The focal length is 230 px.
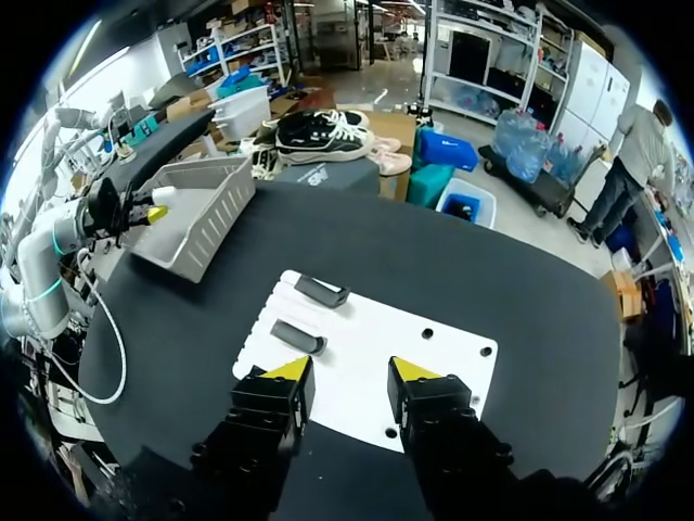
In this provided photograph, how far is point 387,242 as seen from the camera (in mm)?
328

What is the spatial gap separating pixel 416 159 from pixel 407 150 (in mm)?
297

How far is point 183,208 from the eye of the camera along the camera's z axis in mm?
413

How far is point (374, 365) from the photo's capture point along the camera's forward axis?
23.9 centimetres

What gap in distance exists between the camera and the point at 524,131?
1057 mm

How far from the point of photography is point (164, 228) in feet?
1.282

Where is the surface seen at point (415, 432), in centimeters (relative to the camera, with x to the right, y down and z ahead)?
(2.2, 5.5, 6.2)

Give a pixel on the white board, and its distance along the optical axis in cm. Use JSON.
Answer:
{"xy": [439, 350], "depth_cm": 24.2}

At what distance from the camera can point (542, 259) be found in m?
0.300

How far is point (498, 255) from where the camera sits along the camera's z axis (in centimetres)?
30.8

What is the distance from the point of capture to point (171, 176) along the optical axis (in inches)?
16.60

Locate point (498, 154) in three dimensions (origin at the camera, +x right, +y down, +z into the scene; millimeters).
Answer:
(1202, -968, 1413)

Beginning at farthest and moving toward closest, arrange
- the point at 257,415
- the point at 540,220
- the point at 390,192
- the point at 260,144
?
the point at 540,220 → the point at 390,192 → the point at 260,144 → the point at 257,415

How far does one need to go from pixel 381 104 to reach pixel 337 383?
10.085 ft

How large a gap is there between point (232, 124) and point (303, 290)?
1552 millimetres

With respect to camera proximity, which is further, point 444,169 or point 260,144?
point 444,169

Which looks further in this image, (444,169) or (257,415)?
(444,169)

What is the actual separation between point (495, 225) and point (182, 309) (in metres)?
1.652
